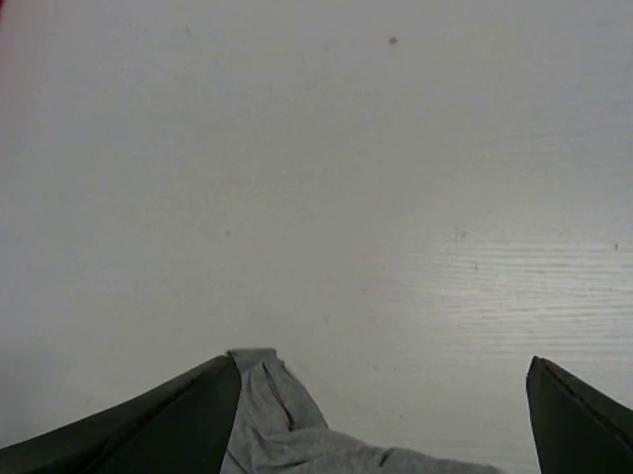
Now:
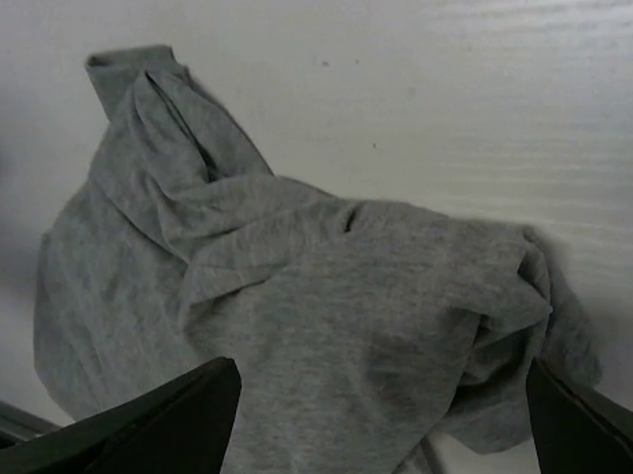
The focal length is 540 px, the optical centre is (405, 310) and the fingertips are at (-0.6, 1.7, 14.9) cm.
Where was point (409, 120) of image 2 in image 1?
[424, 402]
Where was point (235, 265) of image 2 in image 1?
out of view
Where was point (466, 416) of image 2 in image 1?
out of view
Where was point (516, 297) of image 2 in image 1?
out of view
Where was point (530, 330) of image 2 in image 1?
out of view
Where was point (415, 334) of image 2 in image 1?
out of view
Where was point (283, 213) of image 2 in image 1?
[340, 452]
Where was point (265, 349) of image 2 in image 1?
out of view
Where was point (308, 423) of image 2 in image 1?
out of view
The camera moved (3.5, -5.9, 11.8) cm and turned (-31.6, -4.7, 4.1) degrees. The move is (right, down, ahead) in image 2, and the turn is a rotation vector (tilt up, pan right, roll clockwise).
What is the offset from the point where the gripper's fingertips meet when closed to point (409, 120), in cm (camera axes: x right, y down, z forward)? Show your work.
In image 1: (424, 402)
Lens distortion: small
Corrected for the turn = (424, 402) rotated by (31.6, 4.7, -4.1) degrees = (468, 89)
Disparity in x = 468 − 409 = 59 px
Pixels from centre = 468 − 405 = 63 px
Depth = (focal length × move right − pixels from centre × move ahead) ÷ disparity = (540 × 3.5 − 63 × 11.8) ÷ 59 = (1890 − 743.4) ÷ 59 = 1146.6 ÷ 59 = 19.4 cm
Right of the camera = (x − centre x) × depth ÷ focal length = (409 − 405) × 19.4 ÷ 540 = 0.1 cm
Down from the camera = (y − centre y) × depth ÷ focal length = (120 − 310) × 19.4 ÷ 540 = -6.8 cm
Offset = (right, down, depth) − fingertips = (0.1, -6.8, 19.4) − (-0.6, 1.7, 14.9) = (0.7, -8.5, 4.5) cm
Between the fingers? no
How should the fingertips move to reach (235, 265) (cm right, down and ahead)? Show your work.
In image 1: out of view, so can't triangulate
Depth ≈ 21.0 cm
Right of the camera = (x − centre x) × depth ÷ focal length = (235 − 405) × 21.0 ÷ 540 = -6.6 cm
Down from the camera = (y − centre y) × depth ÷ focal length = (265 − 310) × 21.0 ÷ 540 = -1.8 cm
Offset = (right, down, depth) − fingertips = (-6.6, -1.8, 21.0) − (-0.6, 1.7, 14.9) = (-6.0, -3.5, 6.1) cm
Between the fingers? no
